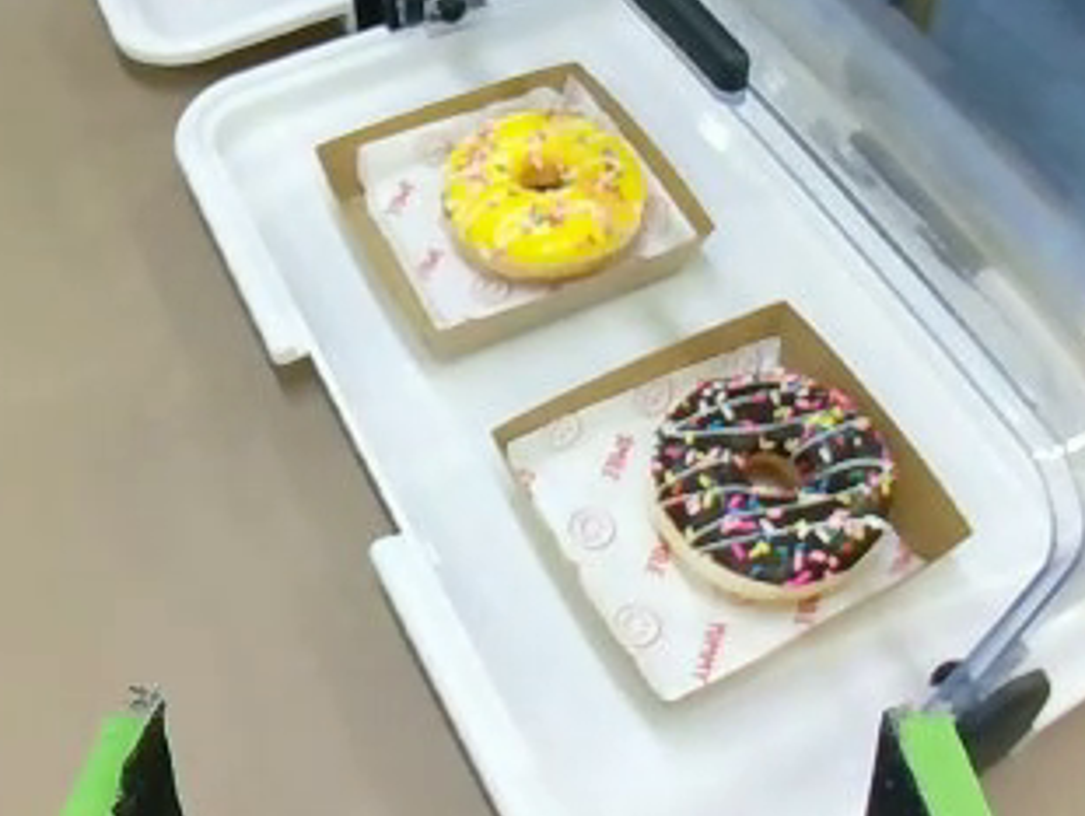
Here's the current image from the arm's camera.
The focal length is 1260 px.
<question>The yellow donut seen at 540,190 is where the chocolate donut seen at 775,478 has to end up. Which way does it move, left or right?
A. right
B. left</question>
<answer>B</answer>
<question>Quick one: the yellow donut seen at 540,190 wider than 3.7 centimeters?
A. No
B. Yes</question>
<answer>B</answer>
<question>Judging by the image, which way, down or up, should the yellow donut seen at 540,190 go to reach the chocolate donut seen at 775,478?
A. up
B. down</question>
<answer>B</answer>
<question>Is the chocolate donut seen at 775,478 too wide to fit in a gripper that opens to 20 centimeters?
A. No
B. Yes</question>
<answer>A</answer>
